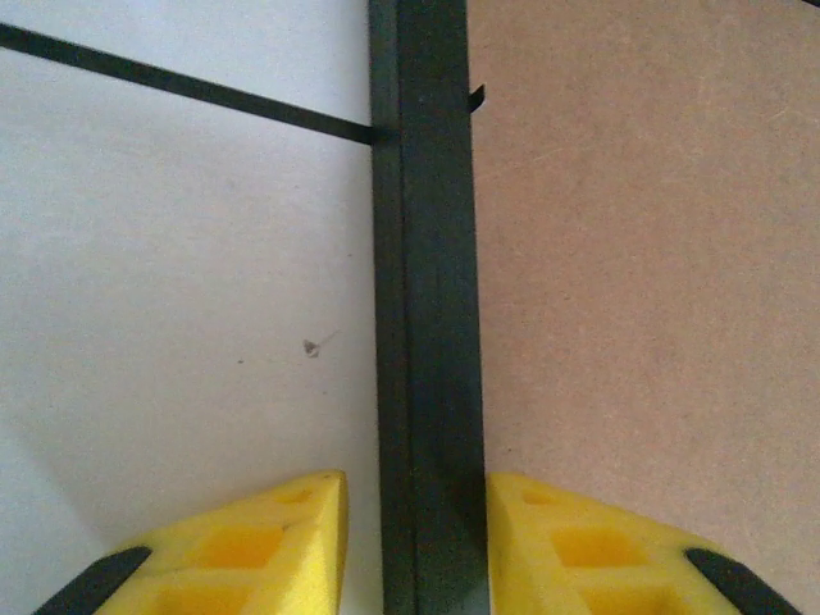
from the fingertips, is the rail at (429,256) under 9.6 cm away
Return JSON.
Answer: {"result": true}
